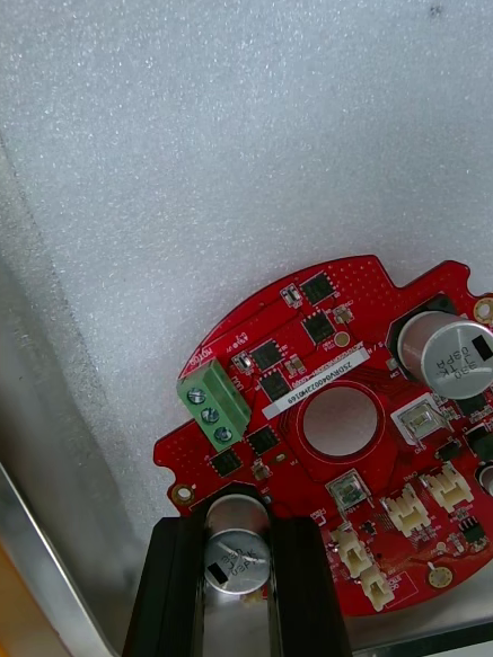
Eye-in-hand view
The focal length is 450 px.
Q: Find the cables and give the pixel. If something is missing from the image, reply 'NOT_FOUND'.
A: NOT_FOUND
Q: How far does the circuit board at (317, 348) lie from the point of view of this shot? (in inches) Just the number. If something is missing from the image, reply 'NOT_FOUND'.
A: 4.4
